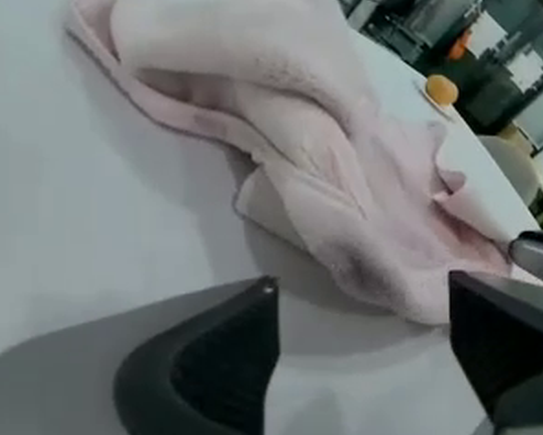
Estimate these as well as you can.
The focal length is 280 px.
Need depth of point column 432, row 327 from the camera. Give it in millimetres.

176 mm

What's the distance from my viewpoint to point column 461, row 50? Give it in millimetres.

2236 mm

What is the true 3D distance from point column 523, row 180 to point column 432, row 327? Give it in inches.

29 in

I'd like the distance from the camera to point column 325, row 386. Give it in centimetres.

13 cm

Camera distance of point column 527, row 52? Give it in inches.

82 in

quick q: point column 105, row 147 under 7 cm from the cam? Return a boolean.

false

